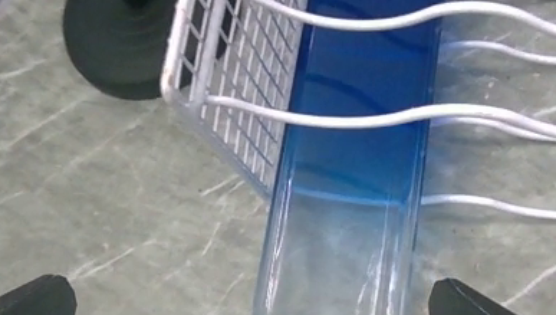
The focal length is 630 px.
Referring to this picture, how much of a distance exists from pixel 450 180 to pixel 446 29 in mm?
86

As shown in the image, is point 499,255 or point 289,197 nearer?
point 289,197

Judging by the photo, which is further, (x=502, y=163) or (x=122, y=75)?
(x=122, y=75)

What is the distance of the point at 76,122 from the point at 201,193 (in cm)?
10.0

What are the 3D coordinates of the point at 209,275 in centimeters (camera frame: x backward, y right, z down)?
(-33.1, -3.7, 6.4)

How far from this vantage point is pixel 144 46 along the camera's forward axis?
1.233ft

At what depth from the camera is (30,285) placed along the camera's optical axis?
0.430 feet

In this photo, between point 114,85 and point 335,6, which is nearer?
point 335,6

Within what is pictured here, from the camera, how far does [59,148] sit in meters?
0.39

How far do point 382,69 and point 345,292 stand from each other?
96 millimetres

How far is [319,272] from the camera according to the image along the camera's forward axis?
9.75 inches

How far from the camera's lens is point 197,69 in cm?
22.1

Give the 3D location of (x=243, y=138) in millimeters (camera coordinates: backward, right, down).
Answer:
(-250, -14, -7)

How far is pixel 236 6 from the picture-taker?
9.73 inches

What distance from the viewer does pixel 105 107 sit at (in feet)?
1.27

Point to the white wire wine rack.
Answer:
(240, 0)

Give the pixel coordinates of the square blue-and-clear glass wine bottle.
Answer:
[355,138]

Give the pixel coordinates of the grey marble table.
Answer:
(10, 202)

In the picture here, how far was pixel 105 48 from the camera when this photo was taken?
38.4cm

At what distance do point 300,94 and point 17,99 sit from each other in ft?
0.75
